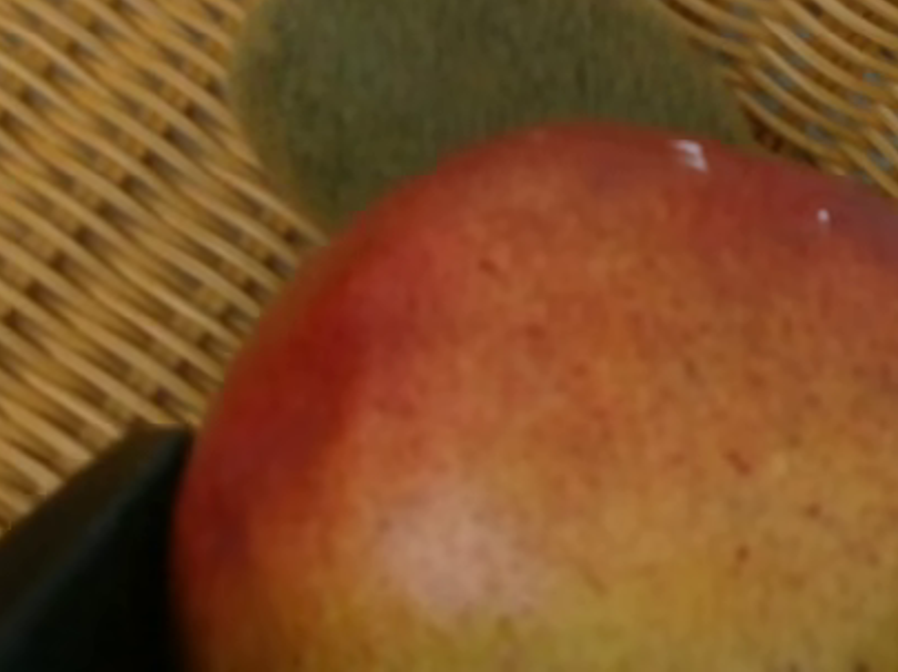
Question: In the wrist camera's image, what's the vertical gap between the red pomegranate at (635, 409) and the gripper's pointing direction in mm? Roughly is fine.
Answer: 24 mm up in the wrist view.

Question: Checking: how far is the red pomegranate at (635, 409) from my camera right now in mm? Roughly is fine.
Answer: Around 89 mm.

